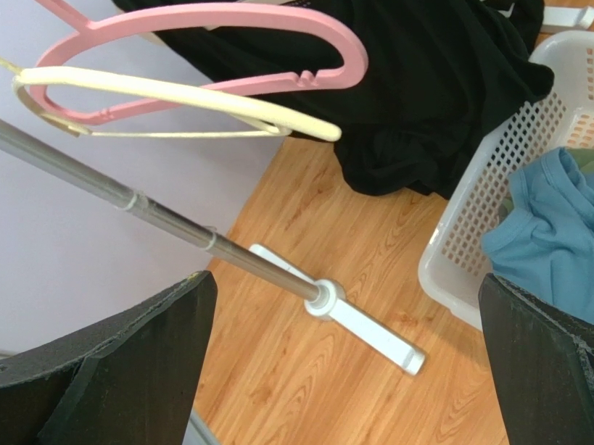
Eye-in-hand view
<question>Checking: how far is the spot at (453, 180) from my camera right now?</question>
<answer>It's 24.3 in away.</answer>
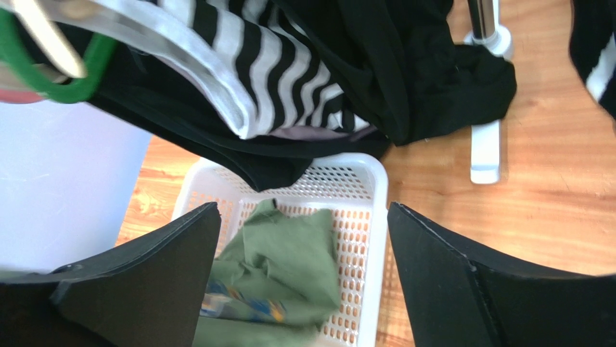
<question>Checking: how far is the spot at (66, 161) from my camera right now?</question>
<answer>It's 29.0 in away.</answer>
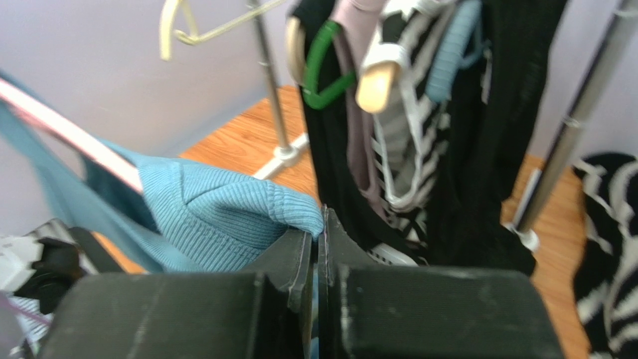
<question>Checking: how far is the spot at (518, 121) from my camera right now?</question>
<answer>It's 17.1 in away.</answer>
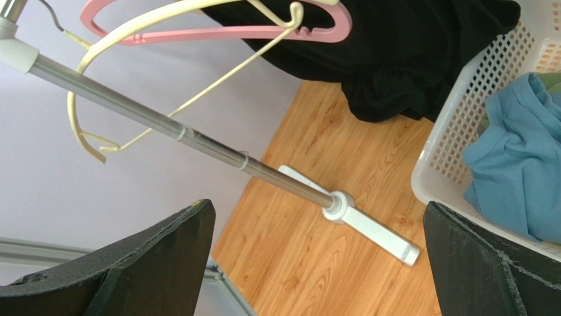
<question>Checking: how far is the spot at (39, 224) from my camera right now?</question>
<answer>It's 28.2 in away.</answer>
